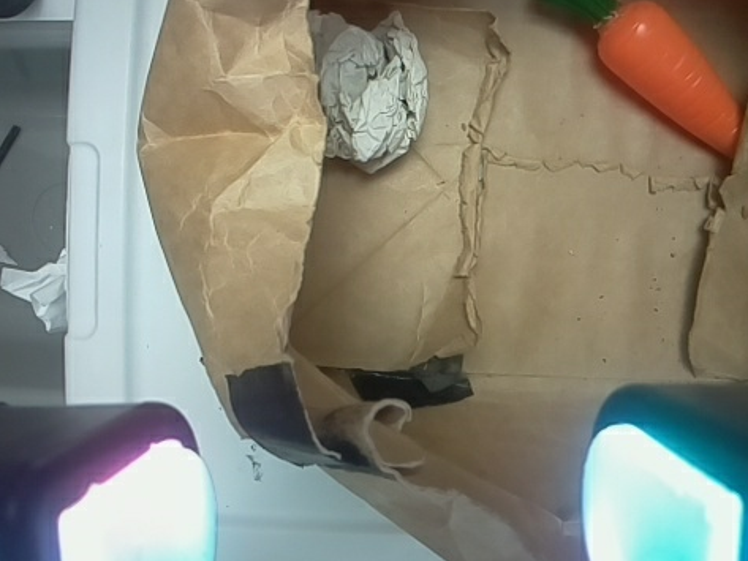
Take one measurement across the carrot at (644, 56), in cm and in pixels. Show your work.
Actual size ≈ 2.8 cm
Edges: (622, 81), (675, 22)
Apparent size = √((675 − 622)² + (81 − 22)²) = 79 px
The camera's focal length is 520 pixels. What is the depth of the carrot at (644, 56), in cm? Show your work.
Distance from the camera = focal length × actual size ÷ apparent size = 520 × 2.8 ÷ 79 = 18.4 cm
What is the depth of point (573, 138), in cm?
21.5
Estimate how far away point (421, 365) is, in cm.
22.1
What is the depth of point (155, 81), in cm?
12.3
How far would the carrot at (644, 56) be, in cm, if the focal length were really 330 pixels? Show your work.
Distance from the camera = focal length × actual size ÷ apparent size = 330 × 2.8 ÷ 79 = 11.7 cm
